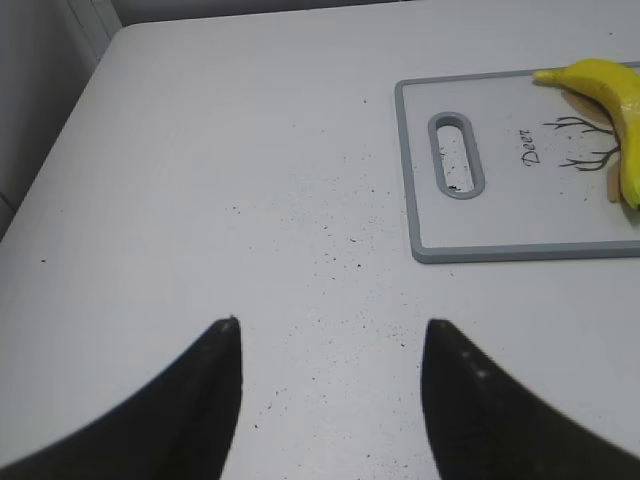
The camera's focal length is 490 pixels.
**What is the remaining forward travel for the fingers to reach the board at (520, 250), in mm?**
Estimated 245 mm.

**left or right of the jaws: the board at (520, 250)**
Right for the board at (520, 250).

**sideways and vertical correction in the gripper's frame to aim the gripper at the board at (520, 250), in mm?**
The gripper should go 147 mm right and 77 mm down.

